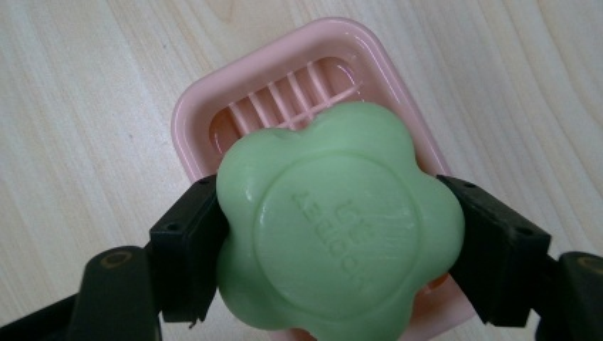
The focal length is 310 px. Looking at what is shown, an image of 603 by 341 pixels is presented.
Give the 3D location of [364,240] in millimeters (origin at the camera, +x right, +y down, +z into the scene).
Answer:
(14, 15, 68)

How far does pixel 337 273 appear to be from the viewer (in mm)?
68

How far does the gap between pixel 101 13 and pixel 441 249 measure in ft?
0.561

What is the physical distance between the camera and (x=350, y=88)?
11.8 cm

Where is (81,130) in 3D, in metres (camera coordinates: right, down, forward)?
(-0.102, -0.019, 0.143)

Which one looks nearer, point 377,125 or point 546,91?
point 377,125

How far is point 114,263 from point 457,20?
160 mm

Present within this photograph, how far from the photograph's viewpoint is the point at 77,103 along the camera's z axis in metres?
0.143

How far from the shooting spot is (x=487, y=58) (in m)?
0.139

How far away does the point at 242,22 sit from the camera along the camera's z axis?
141 millimetres

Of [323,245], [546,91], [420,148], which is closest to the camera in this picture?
[323,245]

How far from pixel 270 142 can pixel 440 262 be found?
1.91 inches

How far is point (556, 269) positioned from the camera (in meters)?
0.064

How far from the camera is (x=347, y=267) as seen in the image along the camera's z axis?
0.223 feet

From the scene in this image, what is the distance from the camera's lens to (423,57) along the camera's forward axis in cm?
14.0

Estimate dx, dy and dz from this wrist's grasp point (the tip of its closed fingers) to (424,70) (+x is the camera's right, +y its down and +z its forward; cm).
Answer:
(4.7, -5.4, 2.7)

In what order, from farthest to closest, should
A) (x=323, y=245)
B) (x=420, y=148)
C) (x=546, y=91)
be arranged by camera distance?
(x=546, y=91), (x=420, y=148), (x=323, y=245)

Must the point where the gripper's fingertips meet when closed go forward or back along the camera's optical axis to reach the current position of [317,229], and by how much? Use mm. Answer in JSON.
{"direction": "back", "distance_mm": 44}

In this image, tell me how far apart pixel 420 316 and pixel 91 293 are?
0.346 feet

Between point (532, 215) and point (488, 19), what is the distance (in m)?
0.092

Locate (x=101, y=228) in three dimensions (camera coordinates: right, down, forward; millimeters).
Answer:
(-93, 26, 143)

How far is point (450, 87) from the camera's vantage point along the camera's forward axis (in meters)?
0.140

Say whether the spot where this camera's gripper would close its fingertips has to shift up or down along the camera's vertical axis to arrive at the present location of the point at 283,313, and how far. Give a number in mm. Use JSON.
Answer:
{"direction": "down", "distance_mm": 25}

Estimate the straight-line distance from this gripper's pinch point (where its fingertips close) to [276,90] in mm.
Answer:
44

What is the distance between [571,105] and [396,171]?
126 millimetres

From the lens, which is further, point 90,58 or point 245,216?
point 90,58

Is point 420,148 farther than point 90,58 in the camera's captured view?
No
